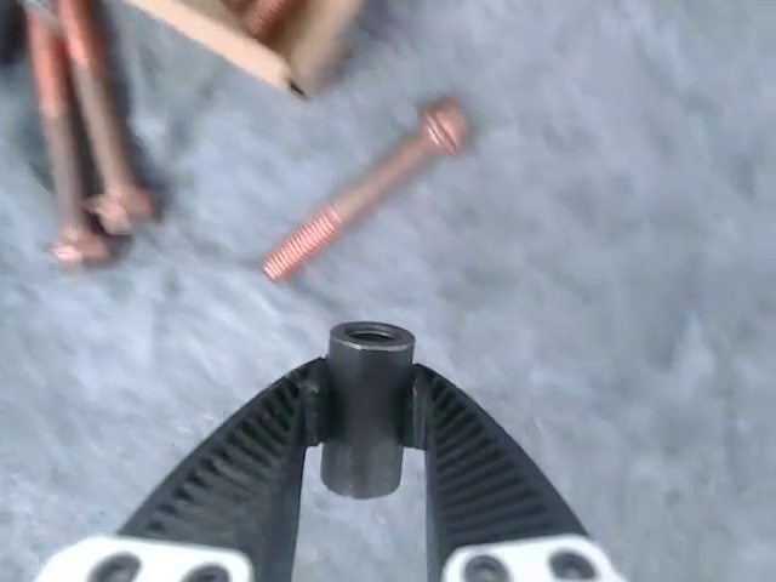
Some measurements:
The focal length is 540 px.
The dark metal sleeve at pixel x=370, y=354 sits 4 inches from the camera.
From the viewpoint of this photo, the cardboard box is 5 inches away.
